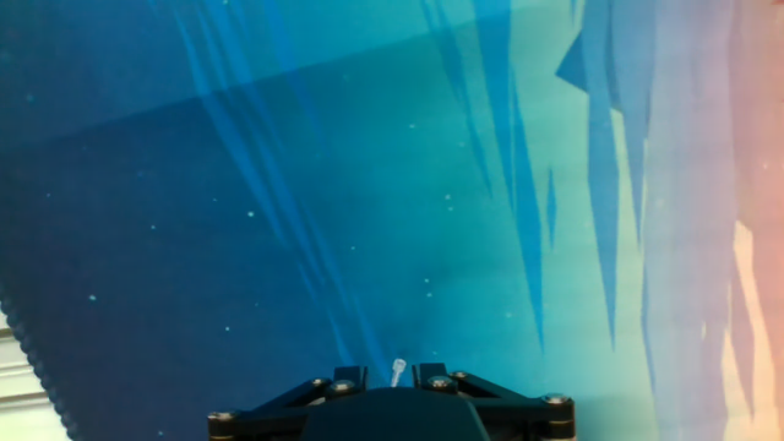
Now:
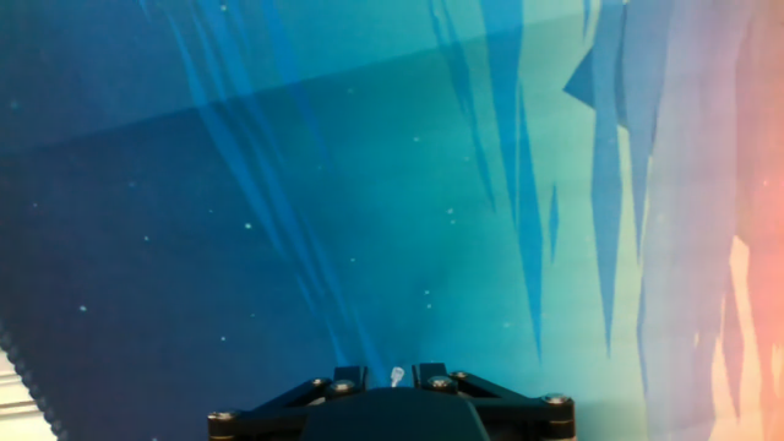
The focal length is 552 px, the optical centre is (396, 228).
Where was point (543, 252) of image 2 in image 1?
[541, 239]
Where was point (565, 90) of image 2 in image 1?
[557, 74]
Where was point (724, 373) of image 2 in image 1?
[735, 365]
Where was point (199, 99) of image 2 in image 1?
[202, 89]
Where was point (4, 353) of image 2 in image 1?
[17, 342]
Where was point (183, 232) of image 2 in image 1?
[187, 220]
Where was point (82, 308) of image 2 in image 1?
[91, 297]
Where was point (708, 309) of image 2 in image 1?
[714, 297]
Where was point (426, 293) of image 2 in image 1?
[426, 281]
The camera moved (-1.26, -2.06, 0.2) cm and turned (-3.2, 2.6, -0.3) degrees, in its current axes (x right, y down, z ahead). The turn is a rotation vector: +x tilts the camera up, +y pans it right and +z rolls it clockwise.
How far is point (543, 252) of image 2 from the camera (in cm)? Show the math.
Same point in image 1: (541, 239)
Lens distortion: small
Without the rotation = (541, 239) rotated by (3.2, -2.6, 0.3) degrees = (515, 209)
Parallax in y = 209 - 252 = -43 px
Pixels from centre = 209 - 228 = -19 px
Depth = (focal length * move down - pixels from centre * move ahead) / parallax = (552 * (-2.06) - (-19) * 0.2) / (-43) = (-1137.12 - (-3.8)) / (-43) = -1133.32 / (-43) = 26.4 cm
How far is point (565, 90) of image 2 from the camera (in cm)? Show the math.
Same point in image 1: (557, 74)
Lens distortion: small
Without the rotation = (557, 74) rotated by (3.2, -2.6, 0.3) degrees = (534, 43)
Parallax in y = 43 - 90 = -47 px
Pixels from centre = 43 - 228 = -185 px
Depth = (focal length * move down - pixels from centre * move ahead) / parallax = (552 * (-2.06) - (-185) * 0.2) / (-47) = (-1137.12 - (-37)) / (-47) = -1100.12 / (-47) = 23.4 cm
